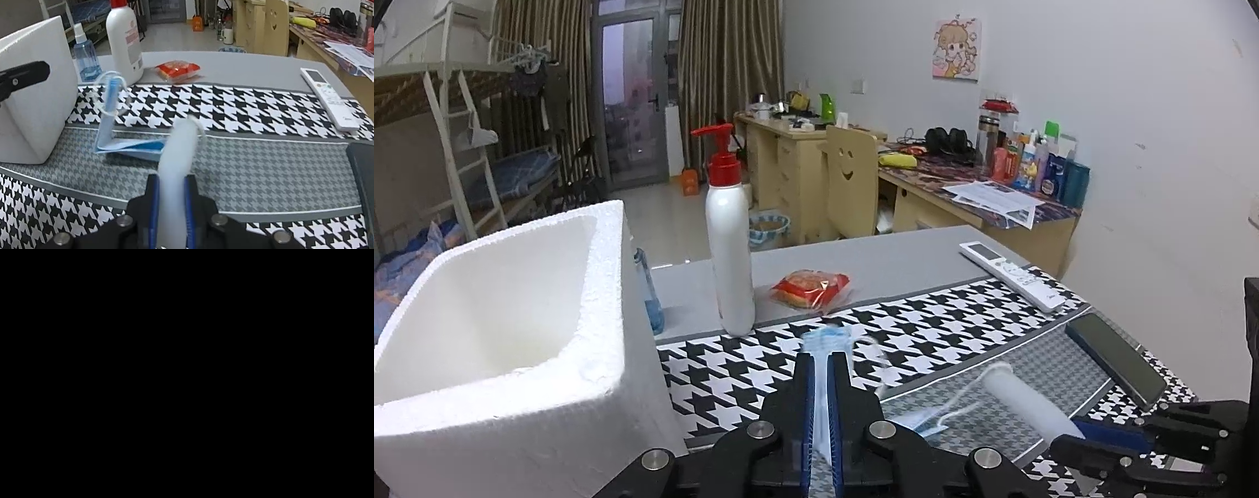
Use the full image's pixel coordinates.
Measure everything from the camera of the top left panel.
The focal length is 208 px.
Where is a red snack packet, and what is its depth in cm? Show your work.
Location: (177, 69)
Edge pixels: (157, 71), (198, 71)
Size in the image = 198 − 157 = 41 px
Real size ≈ 7.8 cm
Distance = focal length × real size ÷ size in the image = 208 × 7.8 ÷ 41 = 39.6 cm
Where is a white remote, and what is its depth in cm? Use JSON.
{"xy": [330, 97], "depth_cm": 27.7}
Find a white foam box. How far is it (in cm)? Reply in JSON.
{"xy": [12, 107], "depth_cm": 17.9}
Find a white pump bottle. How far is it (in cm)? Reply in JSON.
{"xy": [124, 39], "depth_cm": 32.1}
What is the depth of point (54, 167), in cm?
24.1
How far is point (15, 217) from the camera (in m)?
0.183
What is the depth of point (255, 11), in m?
1.362
